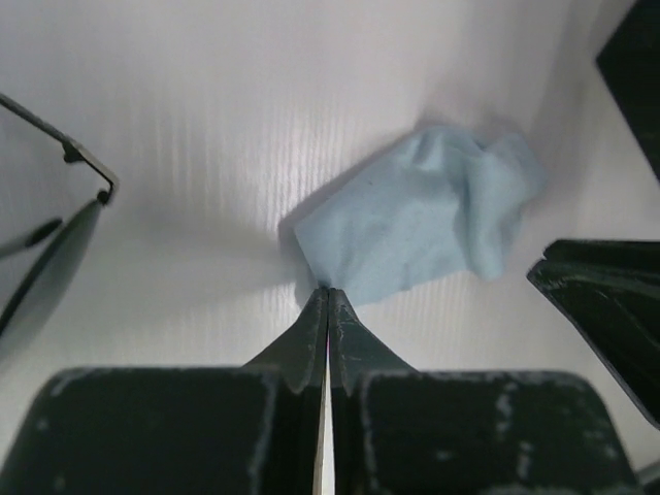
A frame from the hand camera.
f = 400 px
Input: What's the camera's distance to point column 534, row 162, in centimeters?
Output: 18.1 cm
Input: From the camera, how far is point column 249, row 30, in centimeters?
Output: 12.5 cm
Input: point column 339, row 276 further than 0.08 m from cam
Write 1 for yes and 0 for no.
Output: 1
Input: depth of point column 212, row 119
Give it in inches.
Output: 5.1 in
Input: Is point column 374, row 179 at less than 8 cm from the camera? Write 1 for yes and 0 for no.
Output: 0
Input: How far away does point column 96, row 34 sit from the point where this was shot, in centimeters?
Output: 11.0 cm
